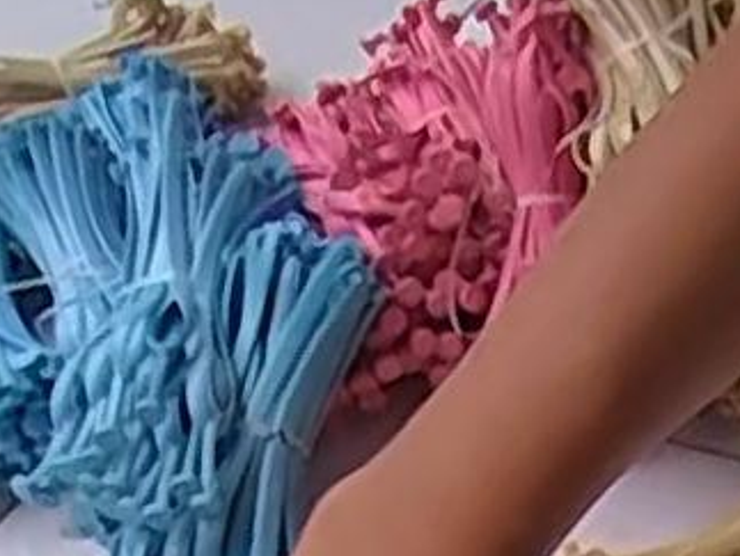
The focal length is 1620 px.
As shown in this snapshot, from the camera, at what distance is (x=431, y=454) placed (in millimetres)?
316

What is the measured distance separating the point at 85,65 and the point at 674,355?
25.53 inches

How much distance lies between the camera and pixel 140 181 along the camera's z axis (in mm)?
756

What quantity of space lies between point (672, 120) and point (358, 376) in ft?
1.16

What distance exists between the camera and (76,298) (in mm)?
746

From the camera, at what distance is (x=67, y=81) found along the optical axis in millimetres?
929

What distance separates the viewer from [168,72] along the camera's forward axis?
861mm

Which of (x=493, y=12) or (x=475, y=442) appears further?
(x=493, y=12)

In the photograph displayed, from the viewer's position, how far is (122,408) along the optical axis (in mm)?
653

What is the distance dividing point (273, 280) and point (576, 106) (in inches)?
5.90

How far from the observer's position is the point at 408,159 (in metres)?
0.73

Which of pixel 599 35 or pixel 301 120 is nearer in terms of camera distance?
pixel 599 35

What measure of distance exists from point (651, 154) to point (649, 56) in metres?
0.32

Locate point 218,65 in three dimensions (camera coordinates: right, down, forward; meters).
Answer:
(-0.084, -0.119, 0.919)

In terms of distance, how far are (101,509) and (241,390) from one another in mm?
72

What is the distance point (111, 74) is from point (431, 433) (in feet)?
2.03

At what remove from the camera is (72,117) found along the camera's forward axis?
848 millimetres

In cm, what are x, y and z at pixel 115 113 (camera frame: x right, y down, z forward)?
(-13.4, -8.8, 87.5)

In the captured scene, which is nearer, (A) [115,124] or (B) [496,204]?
(B) [496,204]

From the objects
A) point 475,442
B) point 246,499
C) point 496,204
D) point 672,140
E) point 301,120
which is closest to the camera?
point 475,442

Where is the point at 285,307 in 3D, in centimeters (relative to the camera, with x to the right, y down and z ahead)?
(-3.5, 1.3, 68.7)

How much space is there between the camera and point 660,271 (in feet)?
1.10

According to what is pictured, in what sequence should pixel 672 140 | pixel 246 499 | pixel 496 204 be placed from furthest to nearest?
1. pixel 496 204
2. pixel 246 499
3. pixel 672 140
